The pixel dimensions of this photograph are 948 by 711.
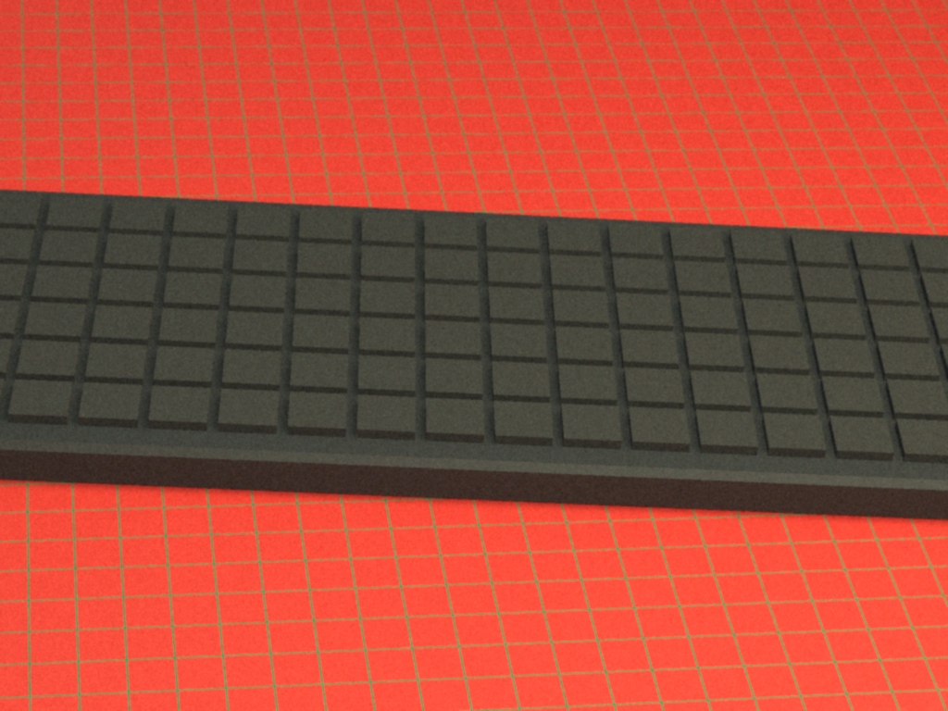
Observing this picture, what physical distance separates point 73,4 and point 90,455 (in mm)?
277

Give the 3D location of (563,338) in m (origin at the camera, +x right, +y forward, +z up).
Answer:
(0.026, 0.784, 0.005)

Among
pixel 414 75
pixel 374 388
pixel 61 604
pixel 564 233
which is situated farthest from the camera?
pixel 414 75

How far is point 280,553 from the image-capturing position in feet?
2.370

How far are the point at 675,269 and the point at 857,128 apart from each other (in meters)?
0.142

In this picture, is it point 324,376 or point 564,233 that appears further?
point 564,233

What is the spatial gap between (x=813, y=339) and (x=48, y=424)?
224mm

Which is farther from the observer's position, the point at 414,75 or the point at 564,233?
the point at 414,75

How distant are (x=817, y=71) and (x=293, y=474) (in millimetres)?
310

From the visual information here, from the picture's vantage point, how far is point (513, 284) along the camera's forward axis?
806 mm

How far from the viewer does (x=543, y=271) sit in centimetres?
81.7

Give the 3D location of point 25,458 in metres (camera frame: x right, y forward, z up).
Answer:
(-0.122, 0.733, -0.028)

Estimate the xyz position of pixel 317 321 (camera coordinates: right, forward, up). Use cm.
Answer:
(-4.5, 78.2, 1.0)

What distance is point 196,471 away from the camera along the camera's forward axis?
73.7cm

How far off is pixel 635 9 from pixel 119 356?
0.999 ft

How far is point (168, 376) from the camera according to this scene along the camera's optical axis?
2.477 ft

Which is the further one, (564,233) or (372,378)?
(564,233)

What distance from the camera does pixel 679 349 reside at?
788 mm

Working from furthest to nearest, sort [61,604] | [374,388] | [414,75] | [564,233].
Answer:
[414,75] > [564,233] > [374,388] > [61,604]

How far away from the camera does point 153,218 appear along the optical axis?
82.0cm

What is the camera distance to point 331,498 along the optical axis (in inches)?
29.25

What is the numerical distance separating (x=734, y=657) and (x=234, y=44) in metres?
0.343

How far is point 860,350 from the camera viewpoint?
31.08 inches
